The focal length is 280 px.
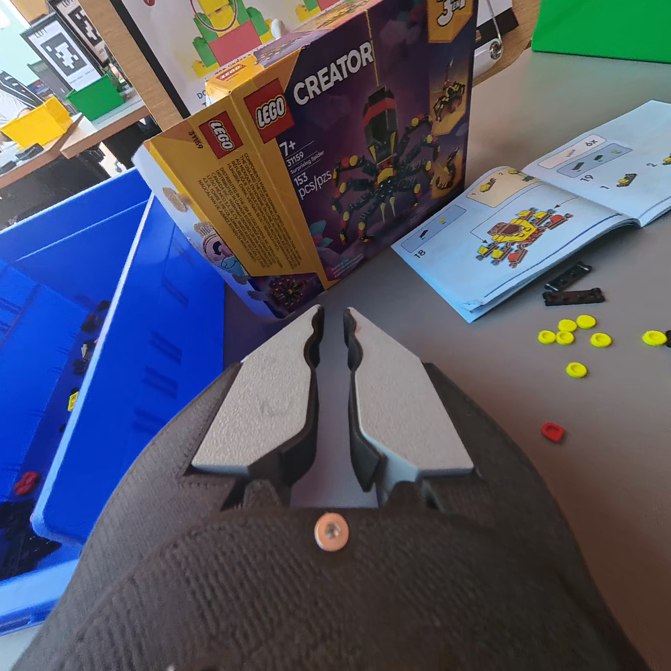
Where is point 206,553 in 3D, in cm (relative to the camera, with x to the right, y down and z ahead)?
(-2.2, 3.7, 4.7)

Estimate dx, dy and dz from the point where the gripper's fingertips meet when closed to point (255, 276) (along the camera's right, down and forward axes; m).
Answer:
(-0.056, -0.027, 0.047)

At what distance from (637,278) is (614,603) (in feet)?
0.547

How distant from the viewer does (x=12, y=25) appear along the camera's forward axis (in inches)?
120.92

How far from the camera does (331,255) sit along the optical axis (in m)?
0.220

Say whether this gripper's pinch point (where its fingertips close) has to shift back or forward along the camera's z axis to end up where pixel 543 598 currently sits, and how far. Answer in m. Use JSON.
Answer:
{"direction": "back", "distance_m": 0.110}

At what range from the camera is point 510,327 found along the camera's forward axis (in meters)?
0.175

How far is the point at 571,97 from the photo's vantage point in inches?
11.29

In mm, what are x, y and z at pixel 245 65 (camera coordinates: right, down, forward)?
(-47, -142, 148)

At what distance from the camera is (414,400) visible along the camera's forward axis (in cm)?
8.1

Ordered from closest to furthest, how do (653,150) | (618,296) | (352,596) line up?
(352,596) → (618,296) → (653,150)

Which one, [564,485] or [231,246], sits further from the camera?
[231,246]

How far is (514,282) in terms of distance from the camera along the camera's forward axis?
0.574 ft

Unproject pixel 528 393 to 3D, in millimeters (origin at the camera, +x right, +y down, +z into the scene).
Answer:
(105, 31, 152)

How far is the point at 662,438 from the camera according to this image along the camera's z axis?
0.126 metres

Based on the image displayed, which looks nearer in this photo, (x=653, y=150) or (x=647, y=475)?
(x=647, y=475)

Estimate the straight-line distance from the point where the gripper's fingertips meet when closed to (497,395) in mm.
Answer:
103

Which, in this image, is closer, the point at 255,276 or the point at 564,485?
the point at 564,485

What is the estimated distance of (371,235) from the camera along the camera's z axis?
228 millimetres

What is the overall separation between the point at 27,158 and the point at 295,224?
170.9 centimetres

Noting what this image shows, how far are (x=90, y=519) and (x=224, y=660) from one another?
8.6cm

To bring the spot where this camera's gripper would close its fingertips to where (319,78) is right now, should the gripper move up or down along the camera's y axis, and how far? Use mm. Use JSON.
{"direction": "up", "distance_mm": 117}

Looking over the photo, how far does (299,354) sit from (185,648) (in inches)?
2.77

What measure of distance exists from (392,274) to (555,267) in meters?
0.109

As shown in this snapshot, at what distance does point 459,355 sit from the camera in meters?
0.176

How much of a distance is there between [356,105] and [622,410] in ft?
0.694

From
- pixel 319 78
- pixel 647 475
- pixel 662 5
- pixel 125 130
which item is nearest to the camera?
pixel 647 475
